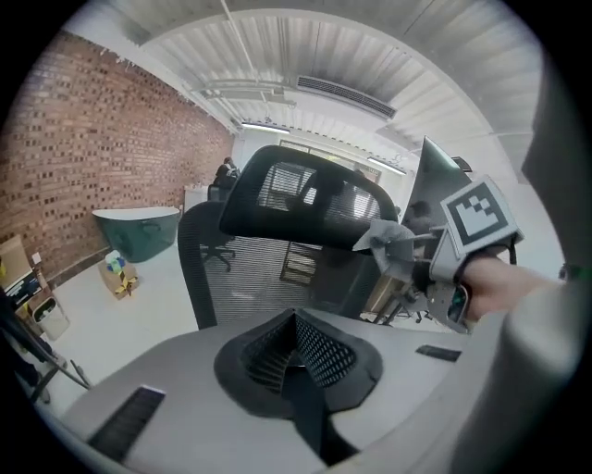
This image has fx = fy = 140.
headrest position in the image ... (296, 199)
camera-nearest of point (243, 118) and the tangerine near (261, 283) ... not in the image
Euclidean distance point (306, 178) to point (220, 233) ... 17 centimetres
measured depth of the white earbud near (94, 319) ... not in the image
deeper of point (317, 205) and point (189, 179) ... point (189, 179)
